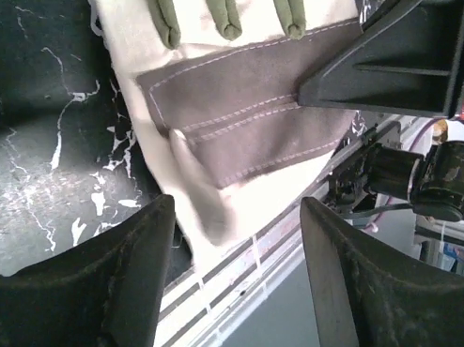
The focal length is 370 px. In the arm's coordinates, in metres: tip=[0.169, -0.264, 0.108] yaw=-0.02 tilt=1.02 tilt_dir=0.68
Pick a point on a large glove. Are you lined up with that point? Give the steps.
Large glove: pixel (220, 17)
Going straight down, the gripper lands at: (107, 159)
Gap right in the picture ≈ 0.045 m
Gap up in the picture ≈ 0.076 m
Picture right, in the arm's axes = (cos(yaw), sin(yaw)) = (cos(-0.02), sin(-0.02)) = (1.000, -0.020)
Picture up, in the arm's axes = (-sin(yaw), cos(yaw)) = (0.020, 1.000)
Move = gap right × picture right + gap up × picture up = 0.045 × (1.000, -0.020) + 0.076 × (0.020, 1.000) = (0.047, 0.075) m
New position = tip + move = (0.169, -0.264) + (0.047, 0.075) = (0.216, -0.189) m
Length of the move = √(0.047² + 0.075²) = 0.089 m
Lined up (within 0.02 m)? 0.089 ≥ 0.02, so no
